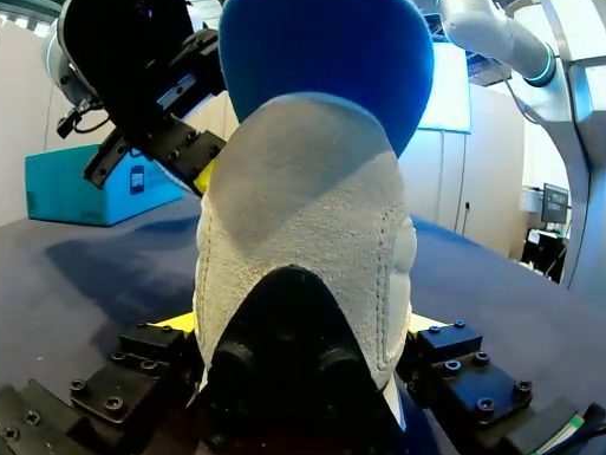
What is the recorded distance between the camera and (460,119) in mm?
1236

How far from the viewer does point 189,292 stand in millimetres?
189

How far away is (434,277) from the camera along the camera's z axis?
243 mm

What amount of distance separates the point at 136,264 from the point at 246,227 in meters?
0.224

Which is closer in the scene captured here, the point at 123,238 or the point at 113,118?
the point at 113,118

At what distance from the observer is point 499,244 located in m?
2.091

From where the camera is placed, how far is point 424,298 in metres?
0.199

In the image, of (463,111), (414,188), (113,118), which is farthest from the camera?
(414,188)

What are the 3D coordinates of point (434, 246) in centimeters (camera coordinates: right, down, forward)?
(20.4, 3.1, 35.1)

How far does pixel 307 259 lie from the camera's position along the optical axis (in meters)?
0.065

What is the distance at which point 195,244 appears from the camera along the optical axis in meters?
0.303

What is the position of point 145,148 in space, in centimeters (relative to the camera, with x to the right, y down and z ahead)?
(-7.4, -3.7, 9.7)

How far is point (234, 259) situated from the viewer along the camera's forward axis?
68mm

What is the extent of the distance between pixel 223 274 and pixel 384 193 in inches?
2.05

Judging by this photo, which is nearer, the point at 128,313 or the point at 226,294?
the point at 226,294

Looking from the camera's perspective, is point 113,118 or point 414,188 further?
point 414,188

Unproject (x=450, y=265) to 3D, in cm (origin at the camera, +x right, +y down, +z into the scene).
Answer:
(18.6, 5.0, 27.5)

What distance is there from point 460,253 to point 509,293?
0.132m

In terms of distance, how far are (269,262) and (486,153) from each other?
8.861 ft

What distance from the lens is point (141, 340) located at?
0.062m

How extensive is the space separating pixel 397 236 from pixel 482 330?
0.151 m

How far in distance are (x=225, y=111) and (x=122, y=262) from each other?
2.369m

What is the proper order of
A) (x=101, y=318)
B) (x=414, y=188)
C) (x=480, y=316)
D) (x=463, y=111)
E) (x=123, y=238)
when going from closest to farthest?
(x=101, y=318)
(x=480, y=316)
(x=123, y=238)
(x=463, y=111)
(x=414, y=188)
